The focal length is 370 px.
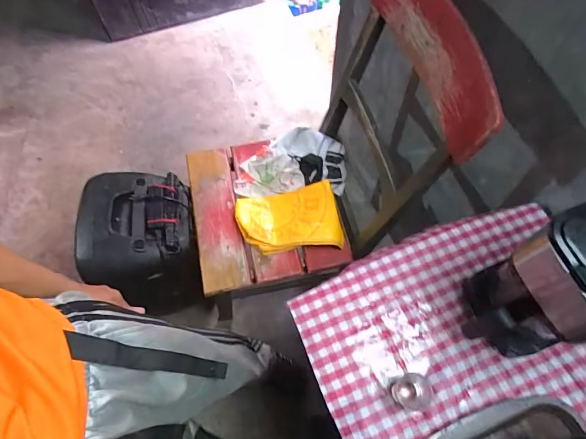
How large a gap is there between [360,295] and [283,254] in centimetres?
33.1

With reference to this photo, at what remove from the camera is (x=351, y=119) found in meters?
1.209

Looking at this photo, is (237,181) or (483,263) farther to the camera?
(237,181)

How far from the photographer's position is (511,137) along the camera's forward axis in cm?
73.1

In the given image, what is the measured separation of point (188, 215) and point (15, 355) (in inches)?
25.04

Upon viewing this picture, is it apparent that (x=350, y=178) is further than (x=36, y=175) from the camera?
No

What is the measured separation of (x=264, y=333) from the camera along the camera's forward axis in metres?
1.215

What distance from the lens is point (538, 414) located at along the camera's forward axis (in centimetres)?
52.4

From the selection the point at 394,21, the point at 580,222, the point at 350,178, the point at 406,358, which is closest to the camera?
the point at 580,222

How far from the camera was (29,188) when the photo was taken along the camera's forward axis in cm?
144.1

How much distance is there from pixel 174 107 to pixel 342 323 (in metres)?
1.323

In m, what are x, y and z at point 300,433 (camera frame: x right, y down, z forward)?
(0.024, 0.645, 1.110)

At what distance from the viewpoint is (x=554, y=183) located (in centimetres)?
63.0

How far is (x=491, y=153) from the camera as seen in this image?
2.533ft

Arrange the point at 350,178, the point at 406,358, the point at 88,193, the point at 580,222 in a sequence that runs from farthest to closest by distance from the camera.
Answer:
1. the point at 350,178
2. the point at 88,193
3. the point at 406,358
4. the point at 580,222

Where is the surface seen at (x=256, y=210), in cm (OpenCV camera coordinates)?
(-9.4, -2.2, 94.3)

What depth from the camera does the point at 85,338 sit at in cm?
37.9

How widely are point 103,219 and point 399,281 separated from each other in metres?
0.687

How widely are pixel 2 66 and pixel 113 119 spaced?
561 millimetres

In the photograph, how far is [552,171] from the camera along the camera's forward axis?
62.9cm

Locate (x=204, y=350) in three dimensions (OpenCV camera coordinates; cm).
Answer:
(-14.0, 20.5, 58.0)

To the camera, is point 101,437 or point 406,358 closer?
point 101,437

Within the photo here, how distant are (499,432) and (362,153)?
929 millimetres
